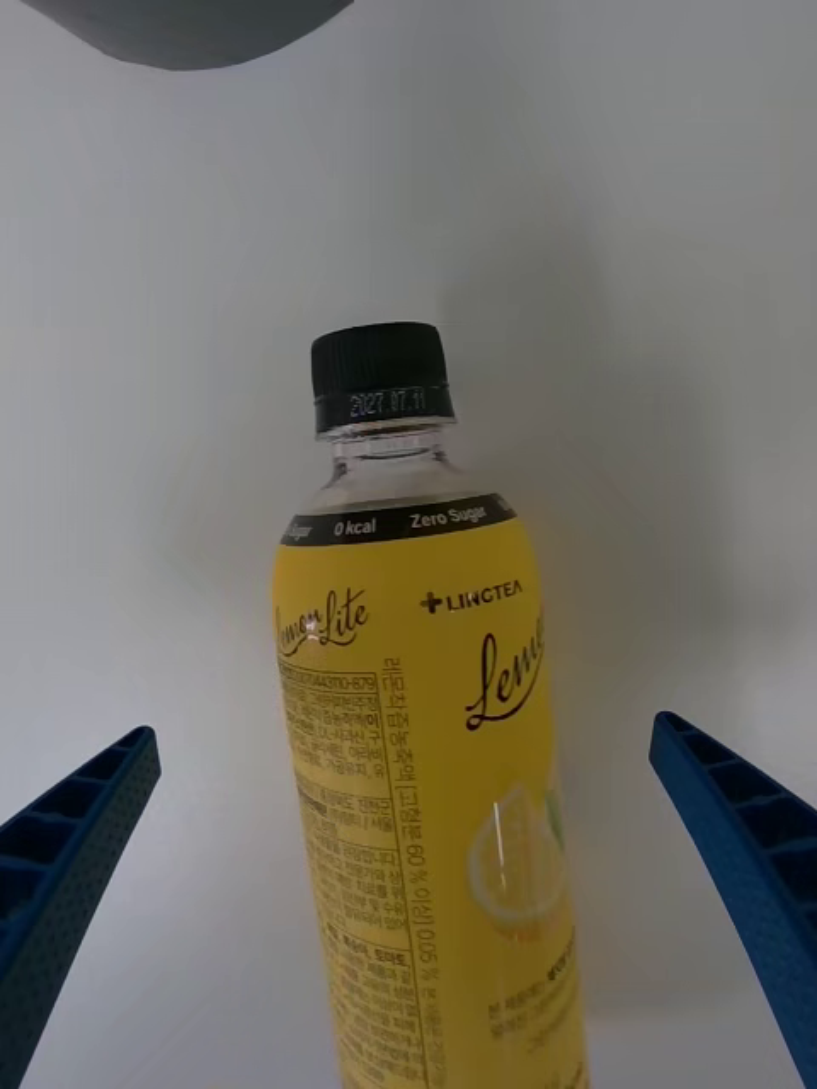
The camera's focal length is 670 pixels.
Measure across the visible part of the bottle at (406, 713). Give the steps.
Actual size ≈ 5.9 cm
Endpoints: (286, 725), (549, 699)
Size in the image = √((549 − 286)² + (725 − 699)²) = 264 px
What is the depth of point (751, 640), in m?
0.169
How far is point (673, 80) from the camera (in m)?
0.156
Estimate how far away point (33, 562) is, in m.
0.232
